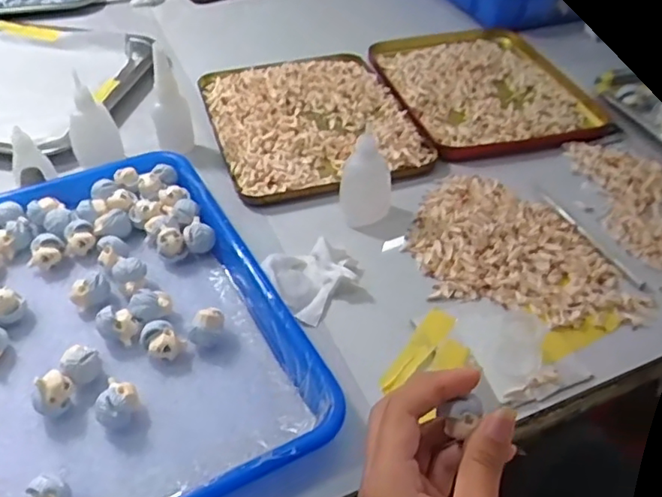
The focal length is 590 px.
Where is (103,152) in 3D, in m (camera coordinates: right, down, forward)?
(-0.216, -0.091, 0.558)

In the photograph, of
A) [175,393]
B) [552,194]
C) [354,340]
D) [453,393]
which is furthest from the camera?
[552,194]

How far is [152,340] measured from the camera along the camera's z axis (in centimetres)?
39.4

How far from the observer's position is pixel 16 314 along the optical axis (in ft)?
1.368

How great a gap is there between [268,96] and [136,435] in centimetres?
40.6

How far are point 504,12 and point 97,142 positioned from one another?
0.550m

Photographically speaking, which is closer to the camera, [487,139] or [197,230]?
[197,230]

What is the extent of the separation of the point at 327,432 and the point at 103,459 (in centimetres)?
13.3

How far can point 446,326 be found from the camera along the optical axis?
42.9 centimetres

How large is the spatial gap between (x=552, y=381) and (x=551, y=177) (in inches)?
9.34

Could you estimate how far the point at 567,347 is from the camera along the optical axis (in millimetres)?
417

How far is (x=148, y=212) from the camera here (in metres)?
0.480

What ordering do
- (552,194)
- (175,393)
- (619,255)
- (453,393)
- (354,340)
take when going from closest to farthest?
(453,393) < (175,393) < (354,340) < (619,255) < (552,194)

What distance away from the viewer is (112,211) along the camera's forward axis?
474 mm

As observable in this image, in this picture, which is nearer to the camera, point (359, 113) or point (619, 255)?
point (619, 255)

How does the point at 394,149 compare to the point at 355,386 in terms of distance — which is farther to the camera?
the point at 394,149

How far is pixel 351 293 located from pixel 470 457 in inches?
7.94

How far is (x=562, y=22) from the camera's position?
79.8 cm

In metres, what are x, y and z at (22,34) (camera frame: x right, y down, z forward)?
(-0.396, -0.275, 0.756)

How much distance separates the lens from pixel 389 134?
58.1cm

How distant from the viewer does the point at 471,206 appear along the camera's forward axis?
511 mm

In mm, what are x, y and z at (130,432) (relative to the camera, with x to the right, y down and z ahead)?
(-122, 112, 359)

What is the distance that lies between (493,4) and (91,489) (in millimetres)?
723
